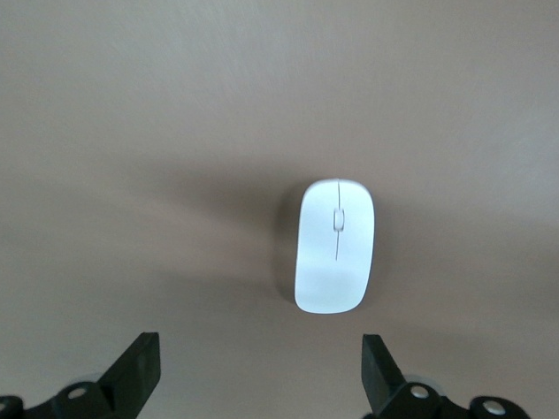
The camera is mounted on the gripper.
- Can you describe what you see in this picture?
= A white computer mouse with a scroll wheel rests on a plain beige-grey surface, with two black gripper fingers showing at the bottom edge.
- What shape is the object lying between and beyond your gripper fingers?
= It is an elongated rounded oval.
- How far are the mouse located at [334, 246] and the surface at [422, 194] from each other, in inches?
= 3.3
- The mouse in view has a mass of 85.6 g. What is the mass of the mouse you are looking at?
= The mouse has a mass of 85.6 g.
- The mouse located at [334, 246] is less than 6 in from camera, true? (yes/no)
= No
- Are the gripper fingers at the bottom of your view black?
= Yes, they are black.
